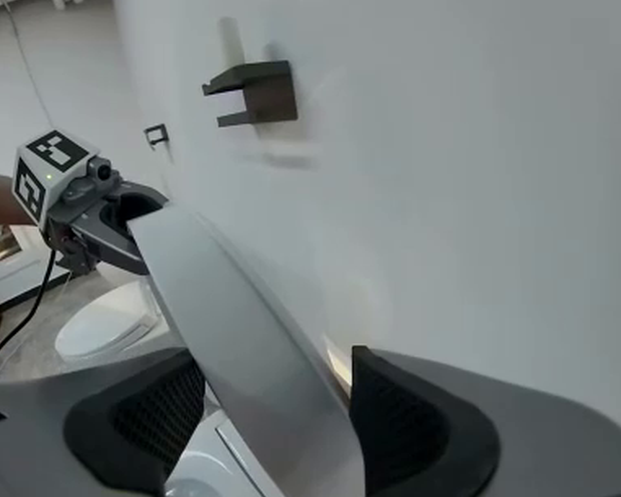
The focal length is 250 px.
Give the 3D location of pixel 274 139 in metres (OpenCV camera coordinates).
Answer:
(-0.067, -0.217, 0.456)

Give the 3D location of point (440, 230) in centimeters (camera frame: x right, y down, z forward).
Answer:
(16.1, -2.0, 29.2)

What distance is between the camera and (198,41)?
1.606 feet

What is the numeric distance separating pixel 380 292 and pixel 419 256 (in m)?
0.115

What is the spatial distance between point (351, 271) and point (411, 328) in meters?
0.144

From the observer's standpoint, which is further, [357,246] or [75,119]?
[75,119]

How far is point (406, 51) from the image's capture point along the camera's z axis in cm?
21.3

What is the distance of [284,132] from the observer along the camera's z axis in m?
0.427

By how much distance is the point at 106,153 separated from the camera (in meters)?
1.714

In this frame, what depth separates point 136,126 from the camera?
1805 millimetres

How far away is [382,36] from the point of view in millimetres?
221

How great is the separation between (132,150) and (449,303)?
2.622 m

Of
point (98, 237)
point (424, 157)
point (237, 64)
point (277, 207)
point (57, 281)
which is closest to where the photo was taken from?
point (98, 237)

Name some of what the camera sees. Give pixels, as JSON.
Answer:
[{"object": "lid", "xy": [237, 349]}]

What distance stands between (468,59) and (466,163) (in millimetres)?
103

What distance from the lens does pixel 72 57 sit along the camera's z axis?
1.182 metres

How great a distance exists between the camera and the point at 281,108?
396mm

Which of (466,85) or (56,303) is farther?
(56,303)
